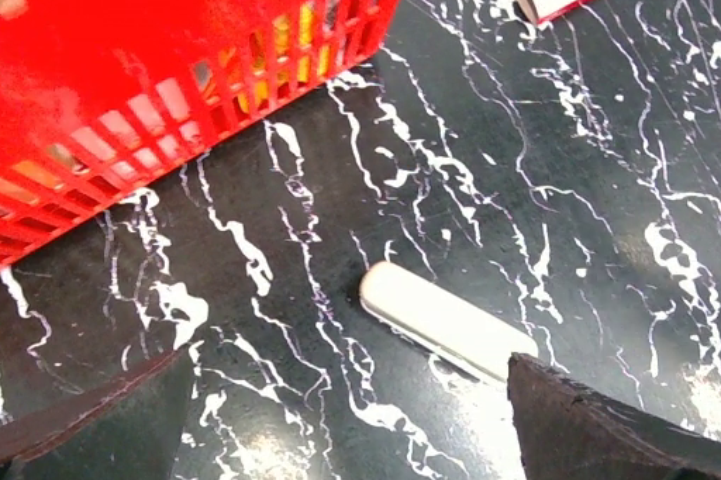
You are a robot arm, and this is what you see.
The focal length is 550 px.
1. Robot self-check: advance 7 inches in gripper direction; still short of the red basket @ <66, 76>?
Nope
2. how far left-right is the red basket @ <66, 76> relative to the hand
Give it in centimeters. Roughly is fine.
Left: 11 centimeters
